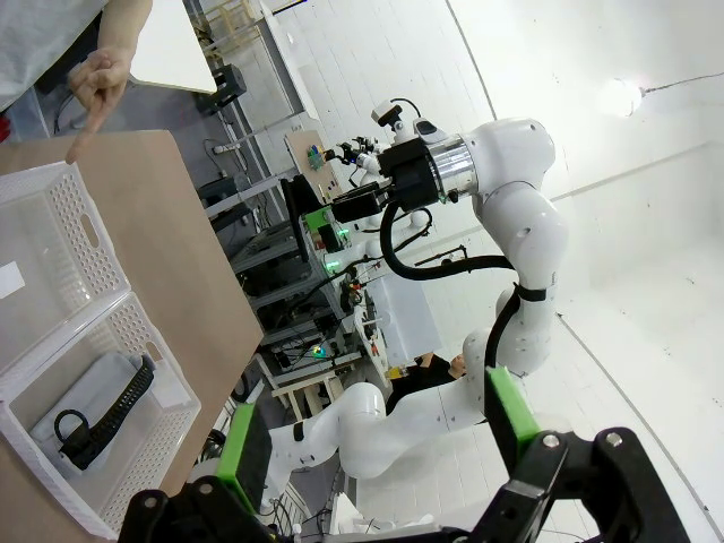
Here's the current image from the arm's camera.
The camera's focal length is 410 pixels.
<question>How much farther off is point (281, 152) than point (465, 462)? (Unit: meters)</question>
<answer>approximately 0.91 m</answer>
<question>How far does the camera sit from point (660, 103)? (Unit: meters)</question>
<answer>approximately 3.41 m</answer>
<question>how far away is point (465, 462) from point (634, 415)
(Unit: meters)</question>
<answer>approximately 1.44 m</answer>
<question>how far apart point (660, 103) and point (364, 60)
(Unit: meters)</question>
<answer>approximately 3.28 m</answer>
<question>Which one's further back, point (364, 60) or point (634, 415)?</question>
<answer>point (364, 60)</answer>
